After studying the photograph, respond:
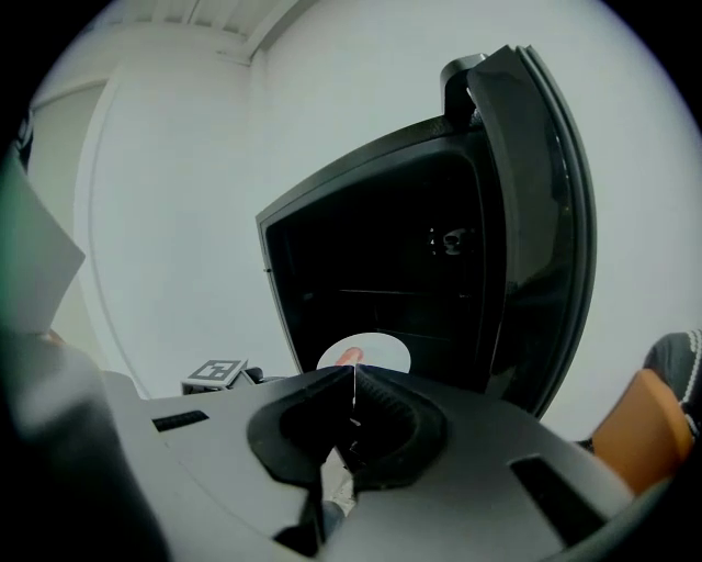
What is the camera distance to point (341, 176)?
15.5cm

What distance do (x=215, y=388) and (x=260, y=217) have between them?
10.97 inches

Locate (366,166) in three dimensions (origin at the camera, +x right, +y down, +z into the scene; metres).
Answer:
(0.013, -0.107, 0.136)

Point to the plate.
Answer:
(368, 353)

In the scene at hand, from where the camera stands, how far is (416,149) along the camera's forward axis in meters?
0.107

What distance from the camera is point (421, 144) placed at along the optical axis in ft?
0.339

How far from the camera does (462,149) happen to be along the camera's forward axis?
88 millimetres

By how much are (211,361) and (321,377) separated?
19.6 cm

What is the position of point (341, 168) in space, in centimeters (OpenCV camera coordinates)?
(-1.1, -11.7, 15.2)

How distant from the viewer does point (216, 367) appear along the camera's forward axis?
0.156 metres

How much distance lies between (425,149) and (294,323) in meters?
0.346

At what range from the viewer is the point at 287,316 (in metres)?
0.320

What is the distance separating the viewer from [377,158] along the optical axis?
128 millimetres

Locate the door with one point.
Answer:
(548, 220)

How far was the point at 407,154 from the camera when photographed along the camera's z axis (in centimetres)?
11.2
